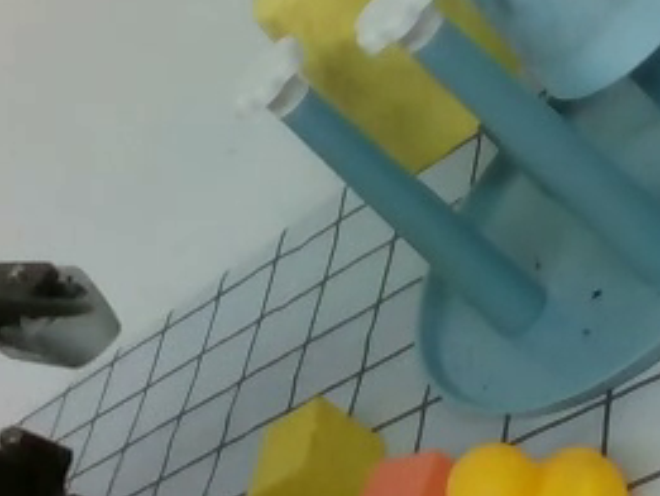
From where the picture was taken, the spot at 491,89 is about 429 mm away.
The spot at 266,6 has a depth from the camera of 495 mm.
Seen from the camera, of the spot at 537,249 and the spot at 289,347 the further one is the spot at 289,347.
